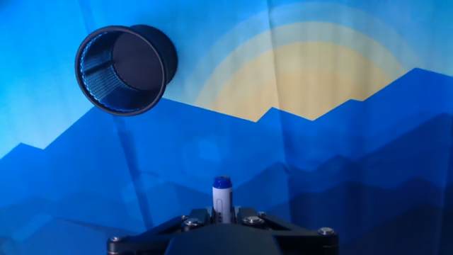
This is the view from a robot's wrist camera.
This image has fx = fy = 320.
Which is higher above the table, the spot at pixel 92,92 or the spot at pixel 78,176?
The spot at pixel 92,92.

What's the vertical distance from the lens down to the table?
411 millimeters.

